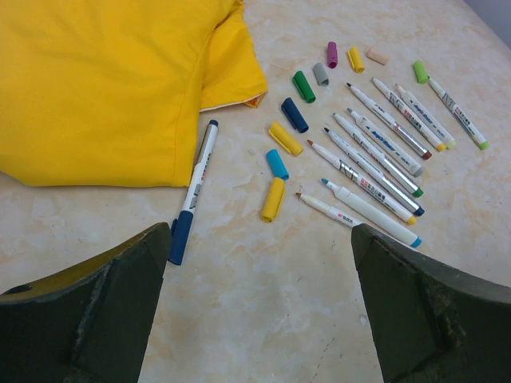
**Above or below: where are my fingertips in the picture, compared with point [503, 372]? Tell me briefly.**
In the picture, the fingertips are above point [503, 372].

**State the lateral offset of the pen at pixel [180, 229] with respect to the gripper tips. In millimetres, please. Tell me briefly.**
Close to 61 mm to the left.

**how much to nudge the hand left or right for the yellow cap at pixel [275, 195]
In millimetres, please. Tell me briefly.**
Around 12 mm to the right.

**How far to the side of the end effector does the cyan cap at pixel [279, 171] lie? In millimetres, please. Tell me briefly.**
Roughly 17 mm to the right for the cyan cap at pixel [279, 171].

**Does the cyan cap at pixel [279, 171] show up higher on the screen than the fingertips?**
Yes.

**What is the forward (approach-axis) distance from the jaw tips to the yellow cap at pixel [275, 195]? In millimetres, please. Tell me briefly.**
Still 92 mm.

